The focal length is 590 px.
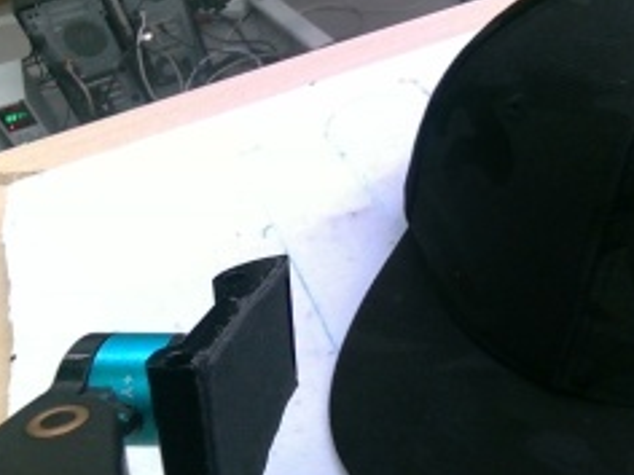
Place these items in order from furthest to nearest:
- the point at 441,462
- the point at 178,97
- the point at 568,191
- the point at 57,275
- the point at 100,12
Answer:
the point at 100,12, the point at 178,97, the point at 57,275, the point at 441,462, the point at 568,191

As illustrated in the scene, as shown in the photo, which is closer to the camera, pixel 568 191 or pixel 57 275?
pixel 568 191

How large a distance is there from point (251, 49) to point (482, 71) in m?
1.539

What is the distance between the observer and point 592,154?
0.173m

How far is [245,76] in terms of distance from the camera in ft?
1.483

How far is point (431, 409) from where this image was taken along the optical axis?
21.6cm

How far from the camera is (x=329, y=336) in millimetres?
259

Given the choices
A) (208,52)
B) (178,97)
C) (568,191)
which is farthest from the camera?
(208,52)

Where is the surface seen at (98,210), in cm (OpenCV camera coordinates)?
(-11.7, -1.4, 34.5)

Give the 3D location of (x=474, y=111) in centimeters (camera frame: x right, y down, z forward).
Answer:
(5.4, -4.3, 19.6)

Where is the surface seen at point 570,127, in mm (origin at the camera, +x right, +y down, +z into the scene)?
(80, -35, 175)

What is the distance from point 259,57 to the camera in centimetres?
160.8

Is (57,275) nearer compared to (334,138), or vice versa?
(57,275)

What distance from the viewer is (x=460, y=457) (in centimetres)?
20.1

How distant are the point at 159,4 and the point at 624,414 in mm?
1524

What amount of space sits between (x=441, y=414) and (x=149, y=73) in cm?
143.9

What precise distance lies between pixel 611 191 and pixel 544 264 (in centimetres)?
3.4

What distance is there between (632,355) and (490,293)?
5.5cm

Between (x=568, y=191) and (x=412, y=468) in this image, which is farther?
(x=412, y=468)

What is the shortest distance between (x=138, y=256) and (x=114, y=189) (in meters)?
0.060

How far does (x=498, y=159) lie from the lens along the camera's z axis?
19.3 cm

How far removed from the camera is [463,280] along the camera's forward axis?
0.716 ft

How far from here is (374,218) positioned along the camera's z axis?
30.5 centimetres
